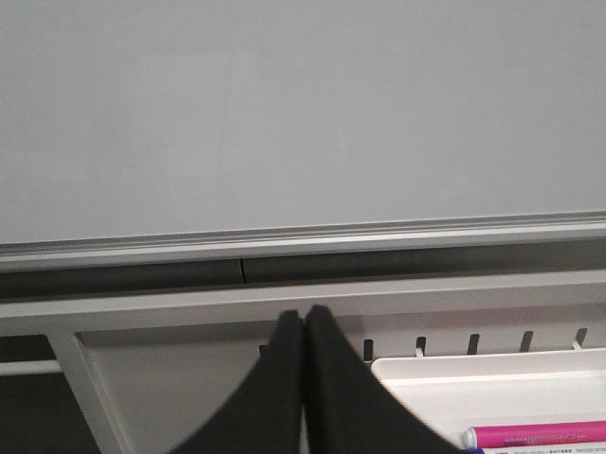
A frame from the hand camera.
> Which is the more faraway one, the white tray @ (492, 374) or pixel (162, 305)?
white tray @ (492, 374)
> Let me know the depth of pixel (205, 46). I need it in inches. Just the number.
9.6
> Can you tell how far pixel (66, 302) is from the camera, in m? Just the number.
0.329
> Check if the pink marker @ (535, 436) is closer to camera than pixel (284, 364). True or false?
False
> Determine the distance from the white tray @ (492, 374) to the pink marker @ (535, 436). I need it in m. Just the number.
0.055
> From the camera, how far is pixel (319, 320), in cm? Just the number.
10.4
